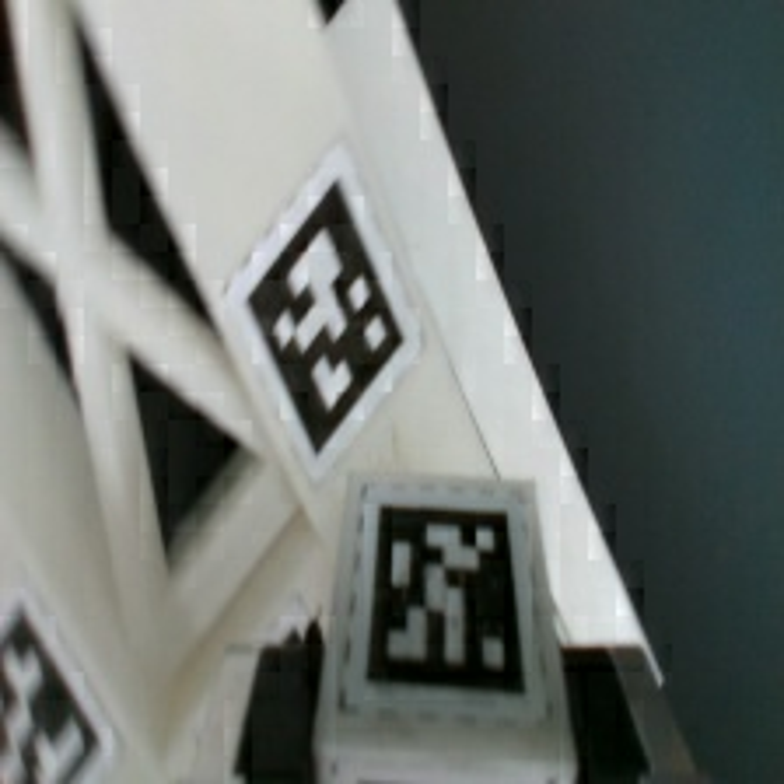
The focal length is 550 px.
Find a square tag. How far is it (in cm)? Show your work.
Location: (327, 323)
Opposite edges: (250, 346), (399, 284)
Size in pixels = sqrt((399 - 250)^2 + (346 - 284)^2) = 161 px
Physical size ≈ 3.0 cm
Distance = focal length * physical size / size in pixels = 550 * 3.0 / 161 = 10.2 cm
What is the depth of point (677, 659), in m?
0.24
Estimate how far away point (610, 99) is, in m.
0.20
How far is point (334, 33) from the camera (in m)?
0.16
